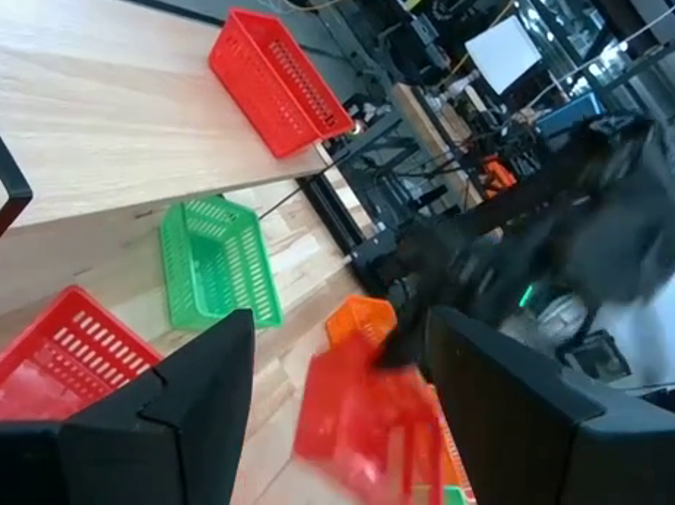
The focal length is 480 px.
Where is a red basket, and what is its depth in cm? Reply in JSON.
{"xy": [257, 60], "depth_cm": 44.6}
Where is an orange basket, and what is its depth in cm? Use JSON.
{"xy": [365, 315], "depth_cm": 66.0}
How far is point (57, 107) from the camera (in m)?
0.292
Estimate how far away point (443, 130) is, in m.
2.067
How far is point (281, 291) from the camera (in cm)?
62.4
